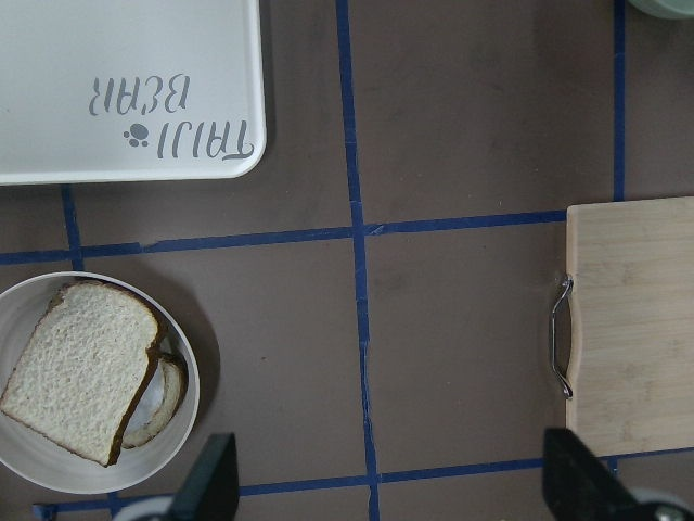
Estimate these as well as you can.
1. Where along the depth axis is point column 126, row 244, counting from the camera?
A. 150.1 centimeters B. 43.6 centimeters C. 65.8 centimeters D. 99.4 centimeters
B.
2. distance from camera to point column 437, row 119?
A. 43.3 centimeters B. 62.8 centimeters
A.
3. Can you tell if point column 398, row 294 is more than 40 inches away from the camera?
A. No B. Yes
A.
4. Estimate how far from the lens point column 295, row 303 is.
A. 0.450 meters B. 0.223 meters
A.
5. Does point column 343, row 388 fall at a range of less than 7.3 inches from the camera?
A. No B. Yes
A.
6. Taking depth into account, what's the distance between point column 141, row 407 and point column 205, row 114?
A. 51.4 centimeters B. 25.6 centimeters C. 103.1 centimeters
B.
